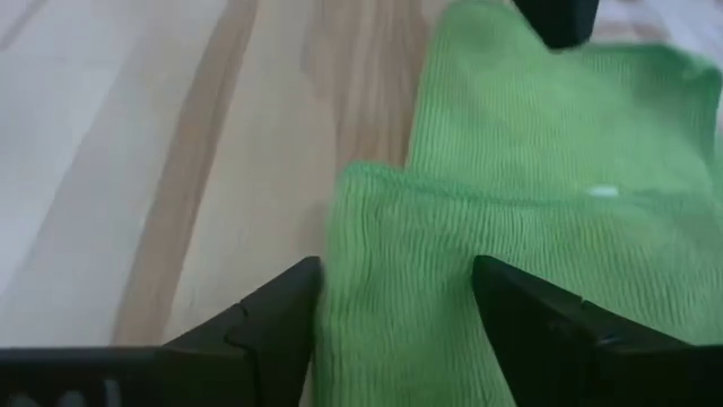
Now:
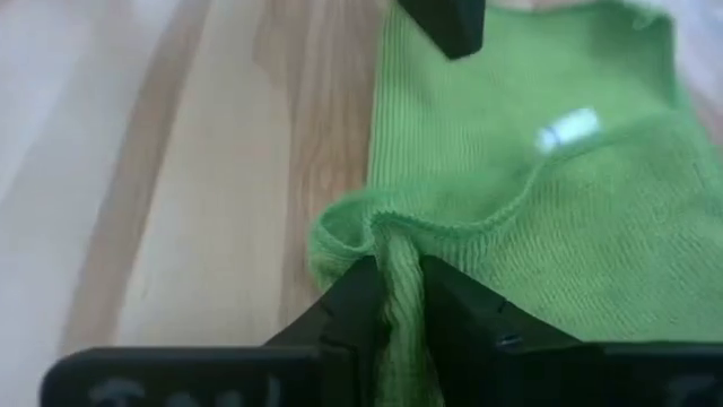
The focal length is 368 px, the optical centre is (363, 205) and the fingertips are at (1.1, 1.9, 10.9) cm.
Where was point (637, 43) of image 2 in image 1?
[681, 93]
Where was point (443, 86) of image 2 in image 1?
[484, 112]
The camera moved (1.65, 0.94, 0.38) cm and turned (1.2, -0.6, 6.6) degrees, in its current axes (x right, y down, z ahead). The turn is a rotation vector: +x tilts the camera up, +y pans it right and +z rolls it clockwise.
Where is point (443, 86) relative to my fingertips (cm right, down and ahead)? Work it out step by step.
Same point in image 1: (484, 112)
Lens distortion: small
Corrected for the turn = (484, 112) rotated by (-1.2, 0.6, -6.6) degrees = (477, 106)
Shift in x = 477 − 443 = 34 px
Pixels from centre = 477 − 363 = 114 px
Depth = (focal length × move right − pixels from centre × move ahead) / shift = (368 × 1.65 − 114 × 0.38) / 34 = (607.2 − 43.32) / 34 = 563.88 / 34 = 16.6 cm
Right of the camera = (x − centre x) × depth / focal length = (443 − 363) × 16.6 / 368 = 3.6 cm
Down from the camera = (y − centre y) × depth / focal length = (86 − 205) × 16.6 / 368 = -5.4 cm
From the fingertips = (right, down, depth) − fingertips = (3.6, -5.4, 16.6) − (1.1, 1.9, 10.9) = (2.5, -7.3, 5.7) cm
If I closed now, would that point be between the fingertips? no
